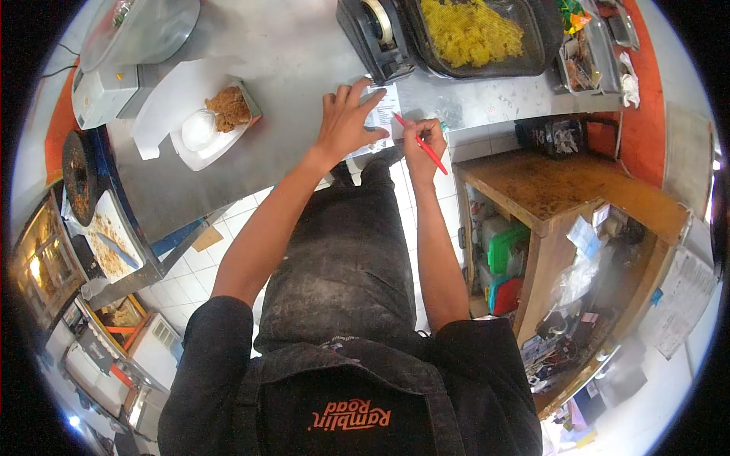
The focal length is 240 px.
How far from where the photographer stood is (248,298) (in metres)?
0.289

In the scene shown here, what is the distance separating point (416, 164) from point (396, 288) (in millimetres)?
235

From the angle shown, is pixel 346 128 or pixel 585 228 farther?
pixel 585 228

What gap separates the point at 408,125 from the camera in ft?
1.235

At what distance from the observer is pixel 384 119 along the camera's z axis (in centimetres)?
42.0

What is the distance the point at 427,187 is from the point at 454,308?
216 mm

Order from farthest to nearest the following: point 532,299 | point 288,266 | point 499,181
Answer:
point 499,181, point 532,299, point 288,266

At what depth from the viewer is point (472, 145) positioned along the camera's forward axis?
128.9 cm

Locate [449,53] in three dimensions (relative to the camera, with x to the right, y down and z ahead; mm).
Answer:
(153, -329, 350)

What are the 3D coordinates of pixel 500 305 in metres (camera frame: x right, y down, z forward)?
(0.841, 0.542, 1.293)

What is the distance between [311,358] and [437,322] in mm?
237

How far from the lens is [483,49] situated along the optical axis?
329 mm

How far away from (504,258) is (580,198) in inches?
23.20

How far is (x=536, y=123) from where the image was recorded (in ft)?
3.327

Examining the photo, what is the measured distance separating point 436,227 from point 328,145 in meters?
0.229

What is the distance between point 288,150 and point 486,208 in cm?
120.1

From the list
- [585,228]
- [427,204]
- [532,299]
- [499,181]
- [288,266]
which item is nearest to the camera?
[427,204]

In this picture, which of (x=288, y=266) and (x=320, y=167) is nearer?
(x=320, y=167)

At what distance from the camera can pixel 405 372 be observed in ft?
0.689

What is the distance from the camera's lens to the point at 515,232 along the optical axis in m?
1.070

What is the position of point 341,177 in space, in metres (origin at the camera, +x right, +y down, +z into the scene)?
(-0.164, -0.247, 1.262)

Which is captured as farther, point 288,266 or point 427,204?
point 288,266

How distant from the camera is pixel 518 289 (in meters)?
1.194
